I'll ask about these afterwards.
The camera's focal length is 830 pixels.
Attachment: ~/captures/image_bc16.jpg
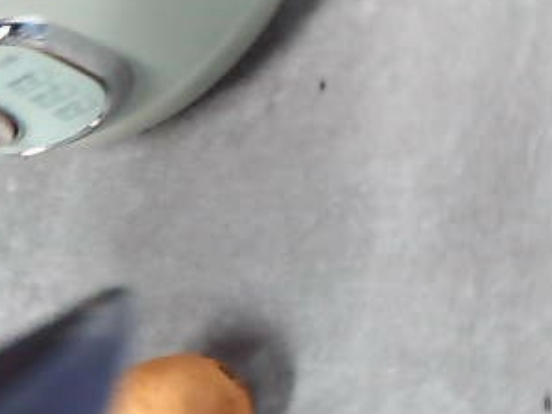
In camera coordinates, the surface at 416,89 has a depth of 34 cm.
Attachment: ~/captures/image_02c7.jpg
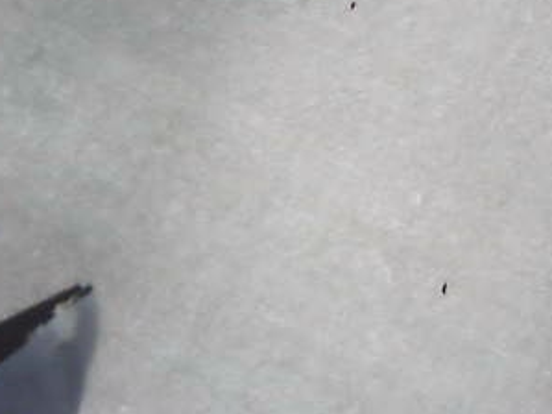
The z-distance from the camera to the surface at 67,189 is 46 cm.
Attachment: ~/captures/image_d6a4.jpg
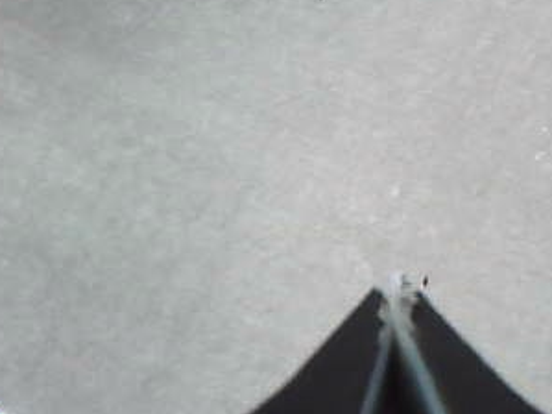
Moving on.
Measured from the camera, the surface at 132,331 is 43 cm away.
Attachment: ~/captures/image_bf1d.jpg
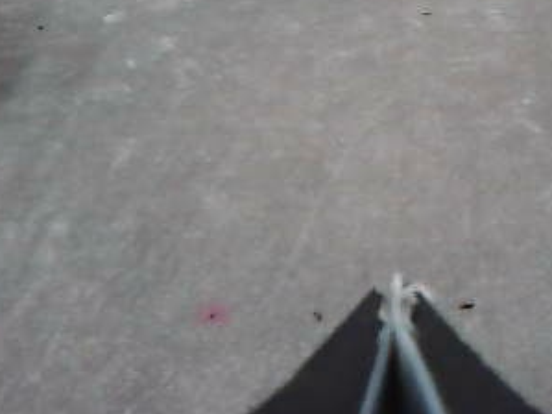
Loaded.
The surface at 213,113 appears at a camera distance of 41 cm.
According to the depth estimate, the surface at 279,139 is 39 cm from the camera.
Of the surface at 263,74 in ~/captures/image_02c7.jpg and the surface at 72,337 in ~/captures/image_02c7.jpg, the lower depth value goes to the surface at 72,337 in ~/captures/image_02c7.jpg.
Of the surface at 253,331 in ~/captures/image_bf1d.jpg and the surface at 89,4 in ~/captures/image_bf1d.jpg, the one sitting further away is the surface at 89,4 in ~/captures/image_bf1d.jpg.
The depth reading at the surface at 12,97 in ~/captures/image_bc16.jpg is 34 cm.
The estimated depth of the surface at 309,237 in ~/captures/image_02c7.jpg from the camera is 43 cm.
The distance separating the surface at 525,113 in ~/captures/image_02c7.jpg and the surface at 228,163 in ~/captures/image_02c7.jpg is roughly 16 cm.
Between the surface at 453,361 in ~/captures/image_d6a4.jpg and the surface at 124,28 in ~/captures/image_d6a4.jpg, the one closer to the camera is the surface at 453,361 in ~/captures/image_d6a4.jpg.
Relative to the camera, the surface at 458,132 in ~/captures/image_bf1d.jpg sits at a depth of 38 cm.
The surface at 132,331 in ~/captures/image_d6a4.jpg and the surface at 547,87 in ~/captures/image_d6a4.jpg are 25 cm apart.
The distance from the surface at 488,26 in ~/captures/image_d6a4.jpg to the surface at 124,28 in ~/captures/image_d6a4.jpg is 20 cm.
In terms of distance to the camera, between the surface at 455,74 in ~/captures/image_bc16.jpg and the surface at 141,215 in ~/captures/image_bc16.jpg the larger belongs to the surface at 141,215 in ~/captures/image_bc16.jpg.
